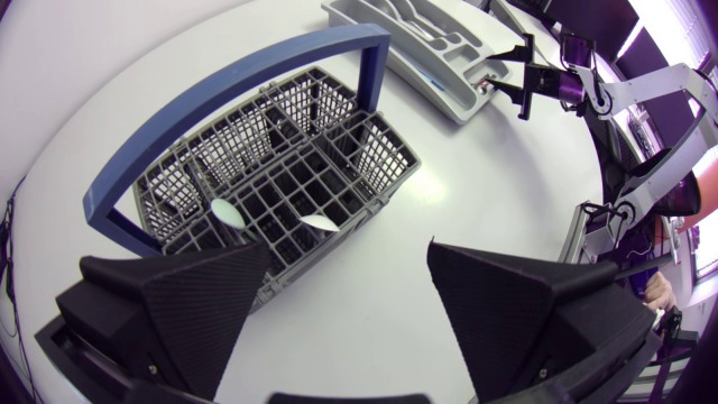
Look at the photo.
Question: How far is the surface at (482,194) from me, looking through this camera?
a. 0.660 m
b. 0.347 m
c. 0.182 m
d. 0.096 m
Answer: b

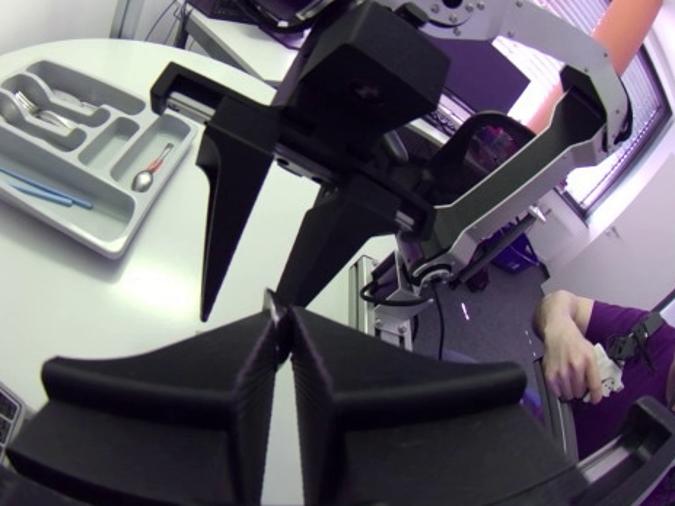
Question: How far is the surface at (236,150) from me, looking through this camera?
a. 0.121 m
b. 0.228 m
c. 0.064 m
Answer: a

